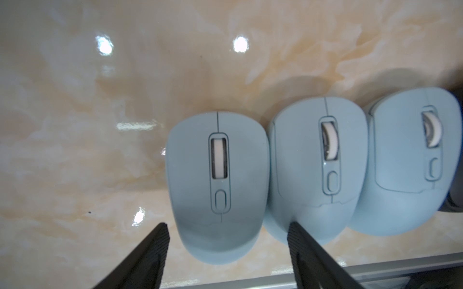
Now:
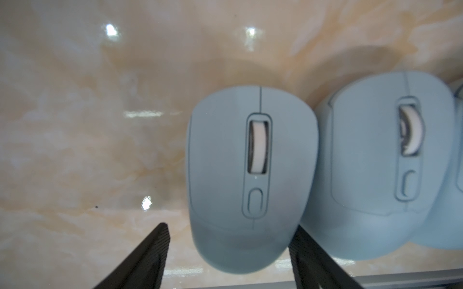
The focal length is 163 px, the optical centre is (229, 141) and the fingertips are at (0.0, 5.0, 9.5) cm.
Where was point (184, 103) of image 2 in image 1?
[164, 122]
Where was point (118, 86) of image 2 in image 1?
[109, 110]
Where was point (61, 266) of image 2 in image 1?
[55, 270]
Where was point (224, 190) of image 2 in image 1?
[194, 191]
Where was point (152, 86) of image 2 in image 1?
[138, 109]
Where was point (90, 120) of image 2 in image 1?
[85, 137]
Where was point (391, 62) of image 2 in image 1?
[325, 87]
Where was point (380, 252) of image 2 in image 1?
[321, 237]
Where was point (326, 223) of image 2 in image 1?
[277, 215]
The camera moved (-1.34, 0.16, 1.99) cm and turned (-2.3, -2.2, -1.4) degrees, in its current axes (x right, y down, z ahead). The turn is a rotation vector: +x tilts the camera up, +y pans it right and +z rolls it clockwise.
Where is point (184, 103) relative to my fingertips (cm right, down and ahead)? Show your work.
Same point in image 1: (164, 122)
Lens distortion: small
Without the rotation = (164, 122) rotated by (2.3, 2.2, 1.4) degrees = (171, 114)
Shift in x = 171 - 184 = -13 px
Pixels from centre = 171 - 229 = -58 px
Depth = (focal length · move right - pixels from centre · move ahead) / shift = (163 · (-1.34) - (-58) · 1.99) / (-13) = (-218.42 - (-115.42)) / (-13) = -103 / (-13) = 7.9 cm
Right of the camera = (x - centre x) · depth / focal length = (184 - 229) · 7.9 / 163 = -2.2 cm
Down from the camera = (y - centre y) · depth / focal length = (103 - 141) · 7.9 / 163 = -1.8 cm
Offset = (right, down, depth) - fingertips = (-2.2, -1.8, 7.9) - (0.0, 5.0, 9.5) = (-2.2, -6.8, -1.6) cm
Between the fingers? no
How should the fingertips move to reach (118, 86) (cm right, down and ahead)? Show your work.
Same point in image 1: (109, 110)
Lens distortion: small
Without the rotation = (109, 110) rotated by (2.3, 2.2, 1.4) degrees = (118, 101)
Shift in y = 101 - 86 = 15 px
Pixels from centre = 101 - 141 = -40 px
Depth = (focal length · move down - pixels from centre · move ahead) / shift = (163 · 0.16 - (-40) · 1.99) / 15 = (26.08 - (-79.6)) / 15 = 105.68 / 15 = 7.0 cm
Right of the camera ≈ -4.9 cm
Down from the camera ≈ -2.2 cm
Offset = (right, down, depth) - fingertips = (-4.9, -2.2, 7.0) - (0.0, 5.0, 9.5) = (-4.9, -7.2, -2.5) cm
Between the fingers? no
